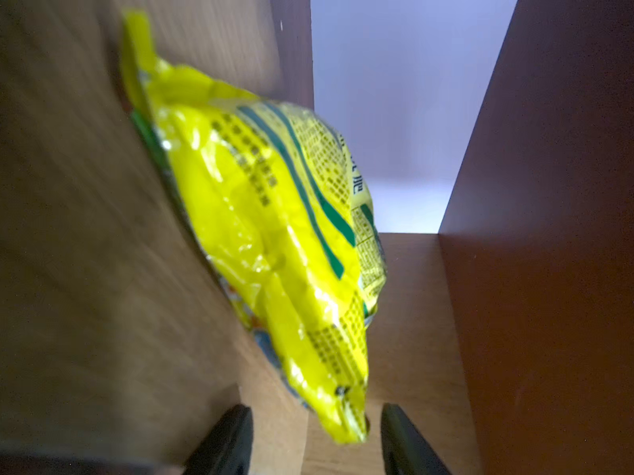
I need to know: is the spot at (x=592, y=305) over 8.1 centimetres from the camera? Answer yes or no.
Yes.

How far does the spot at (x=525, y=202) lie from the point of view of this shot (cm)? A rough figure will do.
18 centimetres, roughly.

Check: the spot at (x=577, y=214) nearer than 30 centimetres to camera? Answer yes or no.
Yes.

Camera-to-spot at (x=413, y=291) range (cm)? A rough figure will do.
Its depth is about 31 centimetres.

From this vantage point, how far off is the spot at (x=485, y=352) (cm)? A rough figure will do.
About 22 centimetres.

